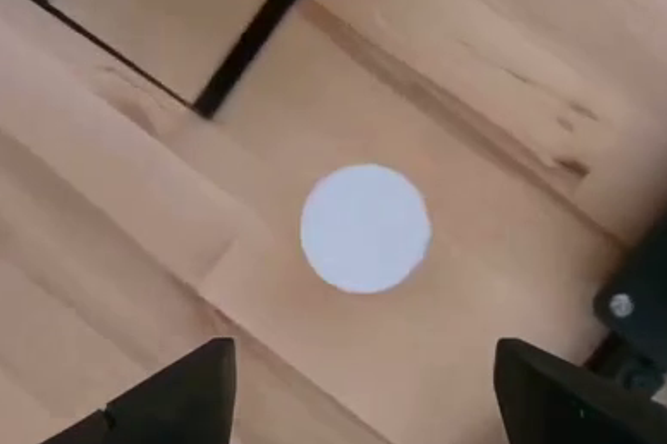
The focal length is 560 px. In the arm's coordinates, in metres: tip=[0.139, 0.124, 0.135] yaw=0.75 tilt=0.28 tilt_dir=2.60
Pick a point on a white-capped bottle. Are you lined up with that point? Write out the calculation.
White-capped bottle: pixel (363, 228)
Where the gripper would land: (367, 295)
Offset right in the image: about -0.002 m
Offset up in the image: about 0.023 m
Image right, in the arm's axes = (cos(yaw), sin(yaw)) = (cos(0.75), sin(0.75)) = (0.732, 0.682)
Image up, in the arm's axes = (-sin(yaw), cos(yaw)) = (-0.682, 0.732)
Move = offset right * image right + offset up * image up = -0.002 * (0.732, 0.682) + 0.023 * (-0.682, 0.732) = (-0.017, 0.015) m
Target = tip + move = (0.139, 0.124) + (-0.017, 0.015) = (0.122, 0.139) m
Distance to move = sqrt((-0.017)^2 + 0.015^2) = 0.023 m
Lined up (within 0.02 m)? 0.023 >= 0.02, so no
